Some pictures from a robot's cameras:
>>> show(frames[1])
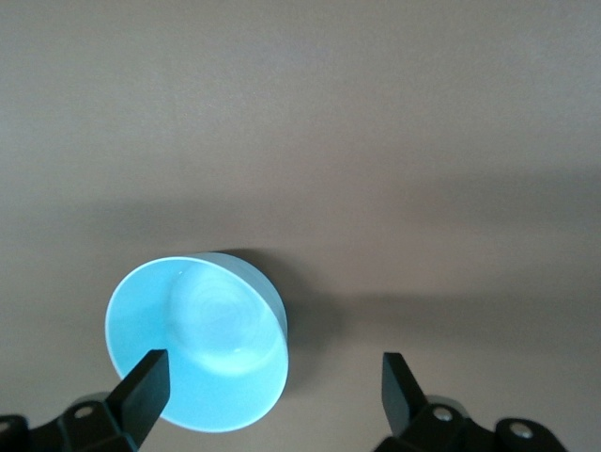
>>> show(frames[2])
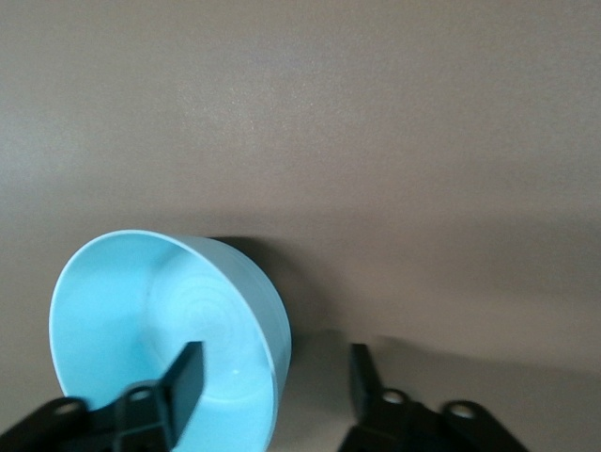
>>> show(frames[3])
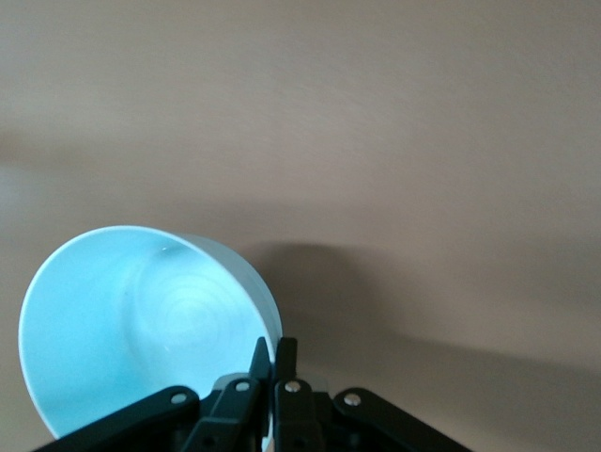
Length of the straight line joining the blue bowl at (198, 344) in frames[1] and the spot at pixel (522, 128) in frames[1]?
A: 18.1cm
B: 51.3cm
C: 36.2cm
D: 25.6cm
D

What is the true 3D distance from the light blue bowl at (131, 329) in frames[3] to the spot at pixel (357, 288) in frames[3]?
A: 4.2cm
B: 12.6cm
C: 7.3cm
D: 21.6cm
B

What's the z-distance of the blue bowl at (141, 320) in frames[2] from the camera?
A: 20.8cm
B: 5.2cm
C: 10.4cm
A

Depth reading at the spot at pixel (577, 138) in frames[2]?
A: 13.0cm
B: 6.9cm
A

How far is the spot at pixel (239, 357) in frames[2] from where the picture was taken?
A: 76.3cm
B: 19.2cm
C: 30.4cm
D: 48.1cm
B

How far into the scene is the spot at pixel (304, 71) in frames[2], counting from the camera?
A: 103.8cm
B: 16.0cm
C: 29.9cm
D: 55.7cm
B

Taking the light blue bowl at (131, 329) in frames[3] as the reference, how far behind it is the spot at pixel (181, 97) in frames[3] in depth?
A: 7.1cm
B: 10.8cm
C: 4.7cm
C

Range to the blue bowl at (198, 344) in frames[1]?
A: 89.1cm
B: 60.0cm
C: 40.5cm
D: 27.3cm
D

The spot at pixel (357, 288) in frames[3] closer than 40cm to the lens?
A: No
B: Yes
B

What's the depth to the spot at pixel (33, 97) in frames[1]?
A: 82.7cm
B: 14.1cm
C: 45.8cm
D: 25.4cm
D

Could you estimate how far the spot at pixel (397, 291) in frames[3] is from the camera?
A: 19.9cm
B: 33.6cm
A

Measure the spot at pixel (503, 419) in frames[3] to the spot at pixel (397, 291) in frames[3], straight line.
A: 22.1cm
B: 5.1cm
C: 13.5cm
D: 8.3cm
D

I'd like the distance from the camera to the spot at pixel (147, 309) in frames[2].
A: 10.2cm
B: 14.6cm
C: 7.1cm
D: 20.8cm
D

